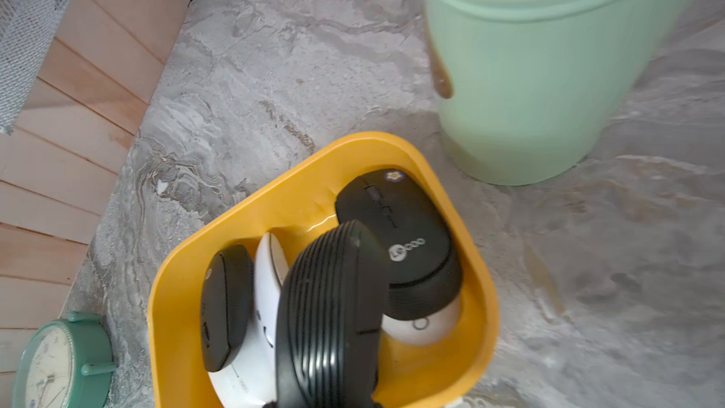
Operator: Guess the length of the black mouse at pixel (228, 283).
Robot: I'd put the black mouse at pixel (228, 283) at 9.0 cm.
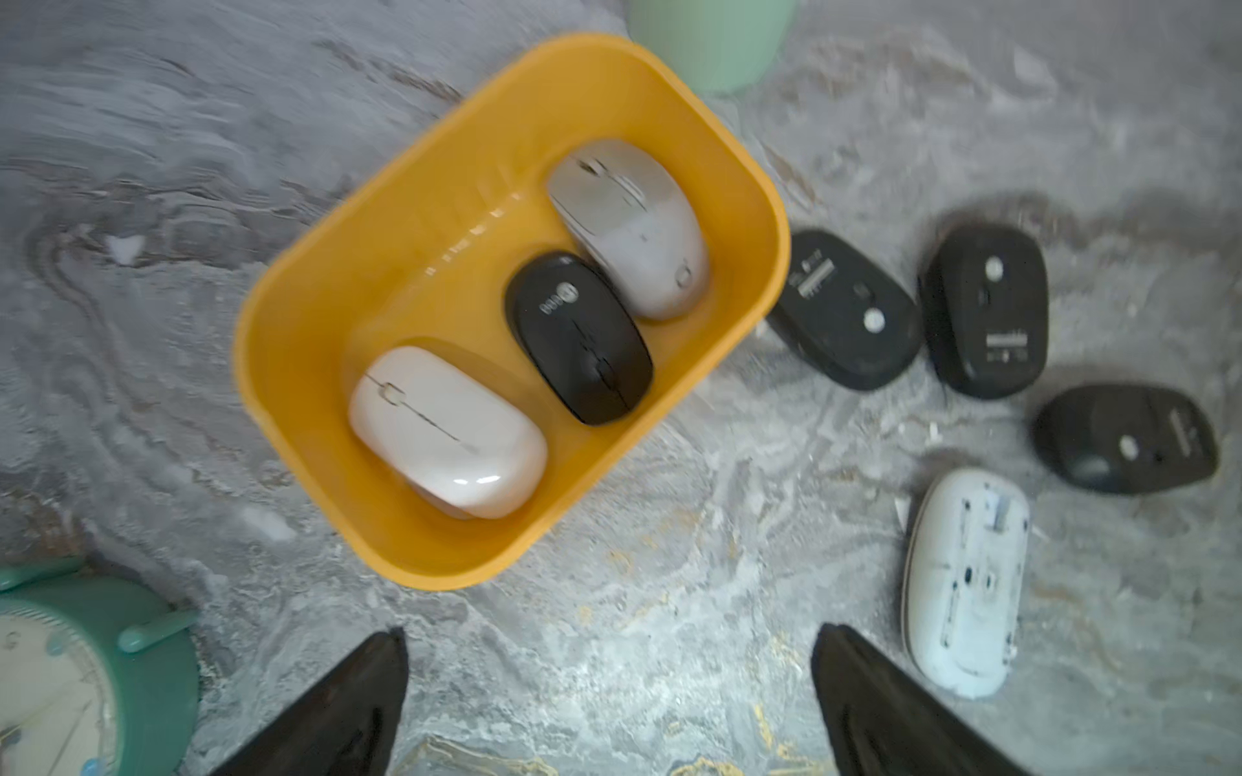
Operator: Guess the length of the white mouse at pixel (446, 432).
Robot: I'd put the white mouse at pixel (446, 432) at 10.8 cm.
